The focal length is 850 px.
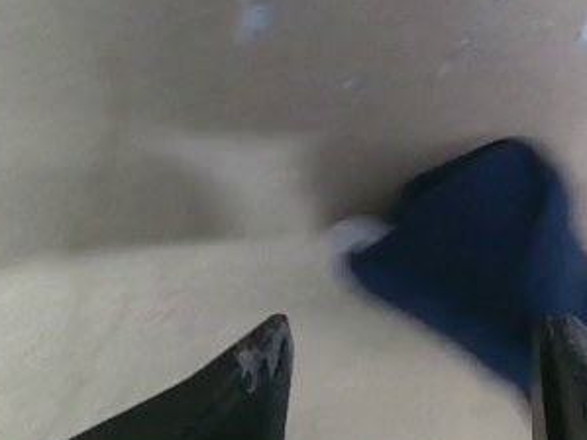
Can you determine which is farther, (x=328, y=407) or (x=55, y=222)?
(x=328, y=407)

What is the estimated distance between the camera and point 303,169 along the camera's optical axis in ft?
0.546

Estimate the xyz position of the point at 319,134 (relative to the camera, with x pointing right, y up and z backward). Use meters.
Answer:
(0.005, 0.016, -0.163)

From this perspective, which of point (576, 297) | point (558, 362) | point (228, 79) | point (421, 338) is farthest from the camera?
point (421, 338)

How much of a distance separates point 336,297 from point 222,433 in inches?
3.36

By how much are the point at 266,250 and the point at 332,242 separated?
1.4 centimetres

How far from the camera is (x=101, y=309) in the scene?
0.562 feet

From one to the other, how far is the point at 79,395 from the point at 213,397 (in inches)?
3.27

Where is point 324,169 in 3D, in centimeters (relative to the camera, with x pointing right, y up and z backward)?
(0.7, 1.0, -16.8)

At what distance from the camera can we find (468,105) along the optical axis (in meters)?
0.169

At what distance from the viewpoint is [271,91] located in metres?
0.155

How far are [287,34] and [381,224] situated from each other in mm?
49

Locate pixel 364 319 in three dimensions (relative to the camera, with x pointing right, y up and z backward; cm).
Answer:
(1.7, -2.2, -19.4)

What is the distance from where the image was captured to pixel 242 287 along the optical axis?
178mm

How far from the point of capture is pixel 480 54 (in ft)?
0.533

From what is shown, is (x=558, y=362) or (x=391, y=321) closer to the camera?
(x=558, y=362)

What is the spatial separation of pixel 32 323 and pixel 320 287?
0.056 meters

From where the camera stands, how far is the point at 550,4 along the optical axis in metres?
0.161

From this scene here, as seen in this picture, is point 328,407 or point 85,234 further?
point 328,407

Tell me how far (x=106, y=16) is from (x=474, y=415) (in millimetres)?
146

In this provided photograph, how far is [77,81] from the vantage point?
14.4cm

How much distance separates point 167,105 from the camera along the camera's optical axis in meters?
0.151

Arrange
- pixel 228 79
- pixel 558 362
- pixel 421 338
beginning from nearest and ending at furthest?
pixel 558 362 → pixel 228 79 → pixel 421 338
